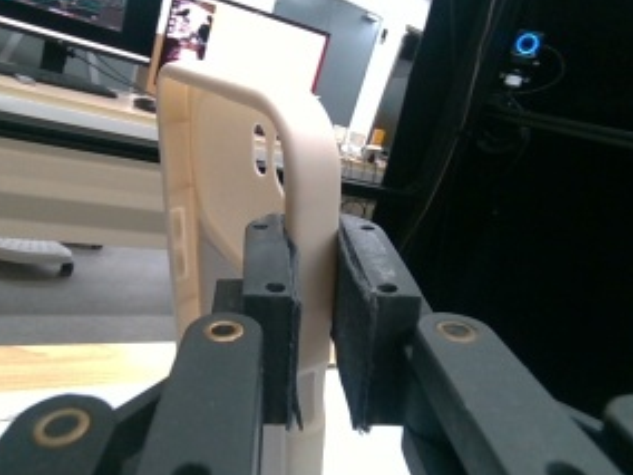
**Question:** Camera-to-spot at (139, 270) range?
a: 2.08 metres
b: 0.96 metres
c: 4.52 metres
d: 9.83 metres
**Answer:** a

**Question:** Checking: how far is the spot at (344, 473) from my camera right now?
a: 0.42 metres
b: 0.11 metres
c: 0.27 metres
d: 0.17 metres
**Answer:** a

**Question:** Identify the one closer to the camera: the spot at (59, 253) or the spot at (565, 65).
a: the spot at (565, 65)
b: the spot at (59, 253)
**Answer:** a

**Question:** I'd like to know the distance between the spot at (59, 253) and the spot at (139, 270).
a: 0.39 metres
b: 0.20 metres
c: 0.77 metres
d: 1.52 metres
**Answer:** a

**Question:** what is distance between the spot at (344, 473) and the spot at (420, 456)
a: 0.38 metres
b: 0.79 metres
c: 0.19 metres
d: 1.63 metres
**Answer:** a

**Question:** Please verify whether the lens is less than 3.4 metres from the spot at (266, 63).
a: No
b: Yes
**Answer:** b

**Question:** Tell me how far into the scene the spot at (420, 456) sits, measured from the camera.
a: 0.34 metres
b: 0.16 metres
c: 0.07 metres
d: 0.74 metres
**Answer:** c

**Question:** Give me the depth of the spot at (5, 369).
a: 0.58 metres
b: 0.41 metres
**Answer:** b

